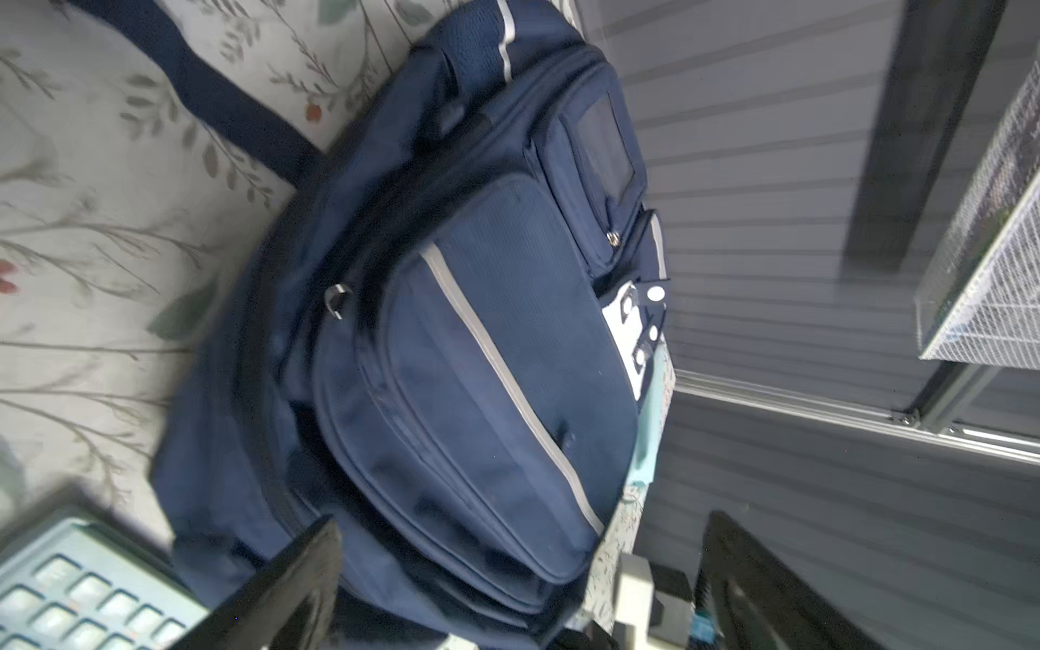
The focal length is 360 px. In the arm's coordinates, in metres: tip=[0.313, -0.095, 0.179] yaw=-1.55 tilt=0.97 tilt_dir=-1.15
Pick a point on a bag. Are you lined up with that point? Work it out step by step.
Bag: at (413, 389)
Going straight down, the gripper lands at: (338, 441)
Gap right in the picture ≈ 0.026 m
Gap up in the picture ≈ 0.016 m
Picture right, in the arm's axes = (cos(yaw), sin(yaw)) = (cos(-1.55), sin(-1.55)) = (0.021, -1.000)
Picture up, in the arm's axes = (-sin(yaw), cos(yaw)) = (1.000, 0.021)
Move = gap right * picture right + gap up * picture up = 0.026 * (0.021, -1.000) + 0.016 * (1.000, 0.021) = (0.017, -0.026) m
Target = tip + move = (0.313, -0.095) + (0.017, -0.026) = (0.330, -0.121) m
Distance to move = sqrt(0.017^2 + (-0.026)^2) = 0.031 m
Lined up (within 0.02 m)? 0.031 >= 0.02, so no
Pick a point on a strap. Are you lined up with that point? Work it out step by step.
Strap: at (244, 120)
Going straight down, the gripper lands at: (338, 441)
Gap right in the picture ≈ 0.002 m
Gap up in the picture ≈ 0.129 m
Picture right, in the arm's axes = (cos(yaw), sin(yaw)) = (cos(-1.55), sin(-1.55)) = (0.021, -1.000)
Picture up, in the arm's axes = (-sin(yaw), cos(yaw)) = (1.000, 0.021)
Move = gap right * picture right + gap up * picture up = 0.002 * (0.021, -1.000) + 0.129 * (1.000, 0.021) = (0.129, 0.001) m
Target = tip + move = (0.313, -0.095) + (0.129, 0.001) = (0.442, -0.094) m
Distance to move = sqrt(0.129^2 + 0.001^2) = 0.129 m
Lined up (within 0.02 m)? 0.129 >= 0.02, so no
